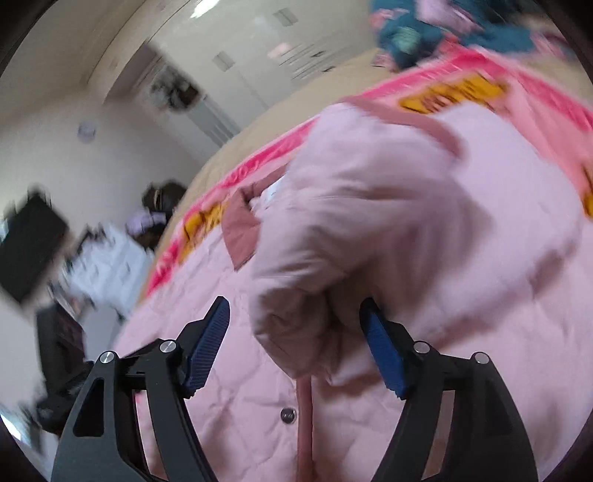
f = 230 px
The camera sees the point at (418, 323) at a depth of 100 mm.
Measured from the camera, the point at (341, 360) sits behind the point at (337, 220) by 30 mm.
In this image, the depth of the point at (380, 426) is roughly 92 mm.
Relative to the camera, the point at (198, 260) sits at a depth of 365 mm.
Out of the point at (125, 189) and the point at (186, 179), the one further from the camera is the point at (186, 179).
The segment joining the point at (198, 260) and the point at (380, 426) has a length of 355 mm.
